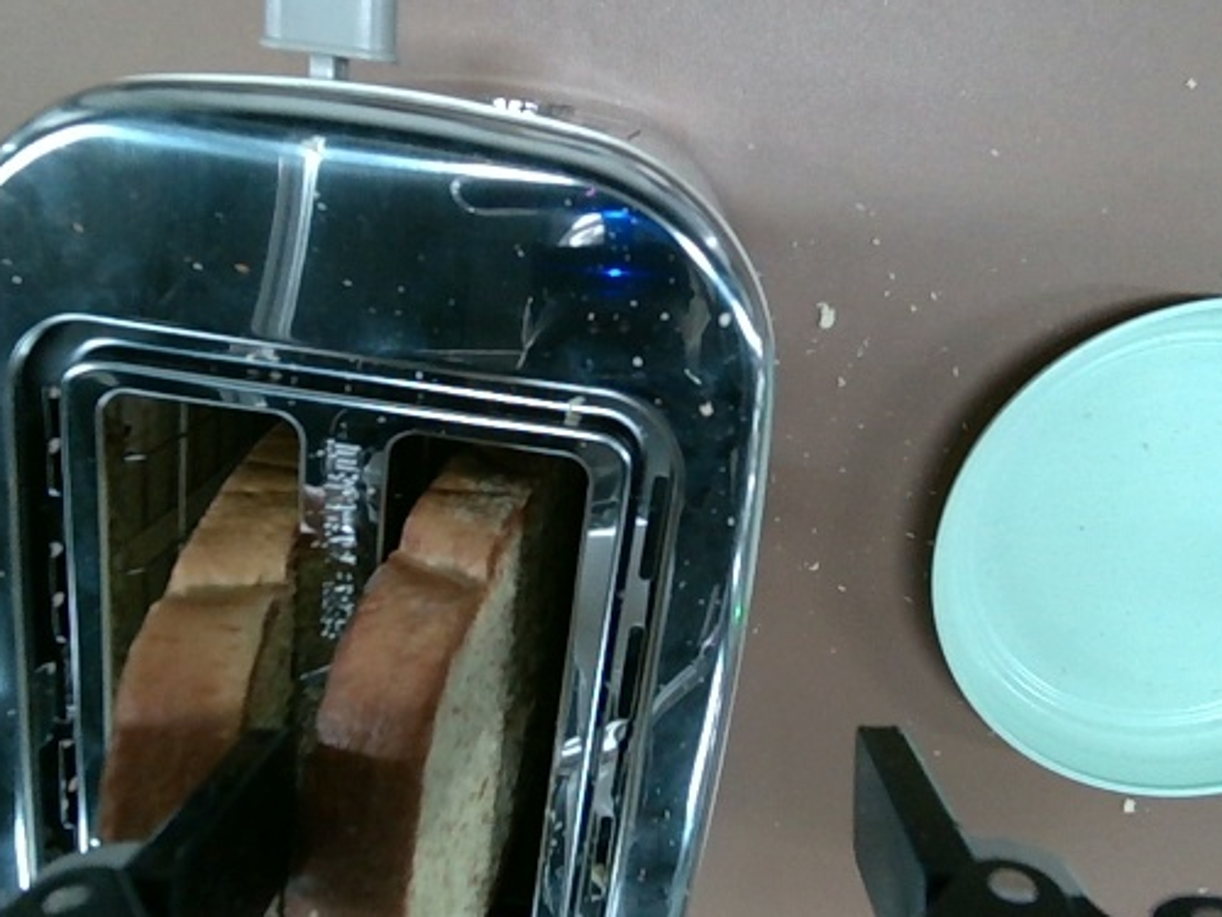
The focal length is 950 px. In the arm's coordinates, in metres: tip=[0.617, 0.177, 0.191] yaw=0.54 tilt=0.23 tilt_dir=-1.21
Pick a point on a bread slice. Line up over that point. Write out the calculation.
Bread slice: pixel (431, 685)
Going straight down, the gripper lands at: (588, 687)
Gap right in the picture ≈ -0.020 m
Gap up in the picture ≈ 0.023 m
Picture right, in the arm's axes = (cos(yaw), sin(yaw)) = (cos(0.54), sin(0.54)) = (0.858, 0.514)
Picture up, in the arm's axes = (-sin(yaw), cos(yaw)) = (-0.514, 0.858)
Move = gap right * picture right + gap up * picture up = -0.020 * (0.858, 0.514) + 0.023 * (-0.514, 0.858) = (-0.029, 0.009) m
Target = tip + move = (0.617, 0.177) + (-0.029, 0.009) = (0.588, 0.186) m
Length of the move = sqrt((-0.029)^2 + 0.009^2) = 0.030 m
Lined up already (within 0.02 m)? 0.030 >= 0.02, so no
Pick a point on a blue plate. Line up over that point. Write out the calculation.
Blue plate: pixel (1176, 544)
Going straight down, the gripper lands at: (588, 687)
Gap right in the picture ≈ 0.207 m
Gap up in the picture ≈ -0.060 m, after correcting for the viewing angle (in raw pixels, the point is above the landing spot)
Picture right, in the arm's axes = (cos(yaw), sin(yaw)) = (cos(0.54), sin(0.54)) = (0.858, 0.514)
Picture up, in the arm's axes = (-sin(yaw), cos(yaw)) = (-0.514, 0.858)
Move = gap right * picture right + gap up * picture up = 0.207 * (0.858, 0.514) + (-0.060) * (-0.514, 0.858) = (0.208, 0.055) m
Target = tip + move = (0.617, 0.177) + (0.208, 0.055) = (0.825, 0.232) m
Length of the move = sqrt(0.208^2 + 0.055^2) = 0.215 m
Lined up already (within 0.02 m)? 0.215 >= 0.02, so no
